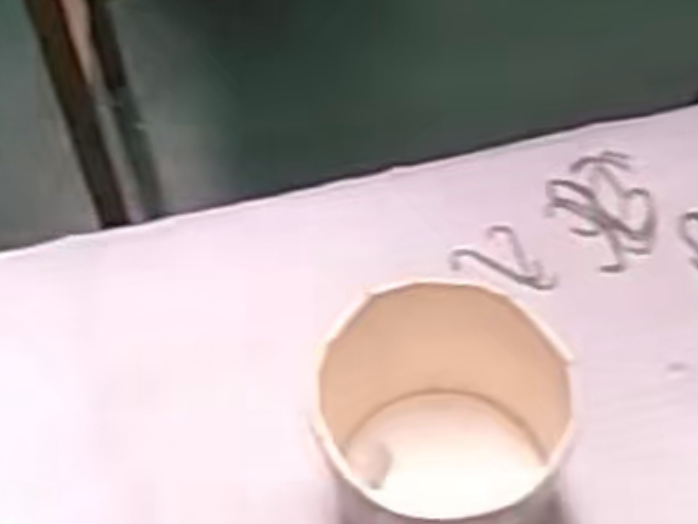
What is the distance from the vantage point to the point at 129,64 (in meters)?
1.752

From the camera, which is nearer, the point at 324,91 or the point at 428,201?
the point at 428,201

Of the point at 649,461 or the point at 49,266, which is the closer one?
the point at 649,461

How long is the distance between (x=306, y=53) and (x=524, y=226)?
1.191 metres

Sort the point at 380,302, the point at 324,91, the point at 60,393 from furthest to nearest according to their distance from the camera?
the point at 324,91, the point at 60,393, the point at 380,302

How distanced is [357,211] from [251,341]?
0.267ft

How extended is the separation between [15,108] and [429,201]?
4.424 ft

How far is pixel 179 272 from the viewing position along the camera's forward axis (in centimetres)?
57.6

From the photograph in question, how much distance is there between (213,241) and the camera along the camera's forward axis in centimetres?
58.8

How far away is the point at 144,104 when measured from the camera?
68.94 inches

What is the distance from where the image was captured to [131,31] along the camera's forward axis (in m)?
1.725

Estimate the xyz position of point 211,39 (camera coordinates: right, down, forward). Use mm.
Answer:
(-177, -287, 1733)

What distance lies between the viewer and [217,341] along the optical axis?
0.553 metres

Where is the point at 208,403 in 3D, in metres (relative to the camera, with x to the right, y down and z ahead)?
(-0.057, 0.057, 0.536)

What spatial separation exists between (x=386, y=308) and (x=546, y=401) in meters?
0.067

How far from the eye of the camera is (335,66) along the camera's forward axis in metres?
1.757

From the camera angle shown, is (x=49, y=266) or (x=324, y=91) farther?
(x=324, y=91)

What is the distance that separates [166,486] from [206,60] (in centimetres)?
129.5

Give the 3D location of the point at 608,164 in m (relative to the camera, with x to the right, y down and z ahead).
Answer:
(0.116, -0.043, 0.599)

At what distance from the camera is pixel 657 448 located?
1.703 ft

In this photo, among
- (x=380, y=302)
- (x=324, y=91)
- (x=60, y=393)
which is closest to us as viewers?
(x=380, y=302)

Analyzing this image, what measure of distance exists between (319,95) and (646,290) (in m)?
1.244

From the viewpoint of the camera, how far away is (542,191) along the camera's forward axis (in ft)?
1.950
